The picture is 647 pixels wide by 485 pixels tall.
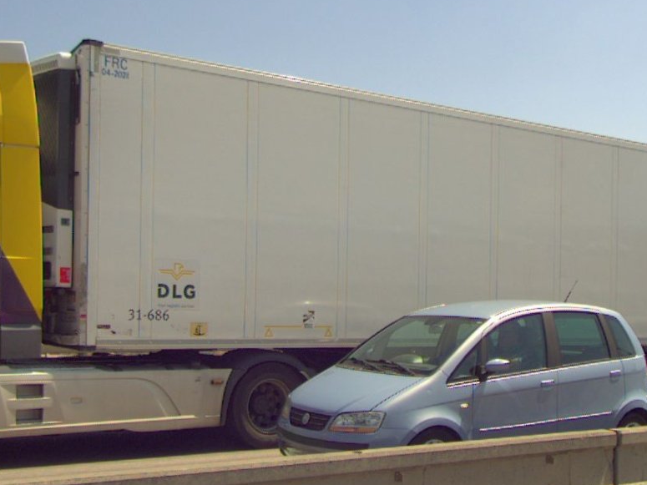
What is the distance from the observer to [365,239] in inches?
386

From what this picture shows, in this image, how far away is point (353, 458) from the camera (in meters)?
5.19

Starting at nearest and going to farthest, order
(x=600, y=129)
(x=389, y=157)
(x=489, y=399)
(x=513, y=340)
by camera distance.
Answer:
(x=489, y=399) < (x=513, y=340) < (x=389, y=157) < (x=600, y=129)

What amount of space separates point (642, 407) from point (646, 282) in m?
5.08

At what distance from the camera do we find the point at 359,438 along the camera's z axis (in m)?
6.42

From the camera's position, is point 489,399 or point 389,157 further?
point 389,157

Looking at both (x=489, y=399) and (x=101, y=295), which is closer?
(x=489, y=399)

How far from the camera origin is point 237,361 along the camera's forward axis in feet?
28.7

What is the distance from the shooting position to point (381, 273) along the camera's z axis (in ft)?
32.5

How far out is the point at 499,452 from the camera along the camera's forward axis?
5908 mm

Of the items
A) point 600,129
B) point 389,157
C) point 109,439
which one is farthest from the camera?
point 600,129

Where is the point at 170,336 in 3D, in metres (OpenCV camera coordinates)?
(-1.59, 0.94, 8.43)

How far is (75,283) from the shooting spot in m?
8.28

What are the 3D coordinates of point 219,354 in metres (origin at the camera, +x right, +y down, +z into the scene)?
(-1.22, 1.27, 9.55)

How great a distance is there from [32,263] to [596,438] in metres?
5.25

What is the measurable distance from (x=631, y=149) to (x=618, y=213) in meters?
1.00

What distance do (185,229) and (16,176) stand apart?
5.71ft

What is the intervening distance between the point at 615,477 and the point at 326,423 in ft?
7.88

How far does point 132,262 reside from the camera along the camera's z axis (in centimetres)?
821

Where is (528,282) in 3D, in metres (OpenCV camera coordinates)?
(2.80, 0.54, 11.30)

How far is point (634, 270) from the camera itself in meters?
12.6

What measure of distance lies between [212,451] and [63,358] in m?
1.78

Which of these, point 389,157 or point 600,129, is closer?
point 389,157
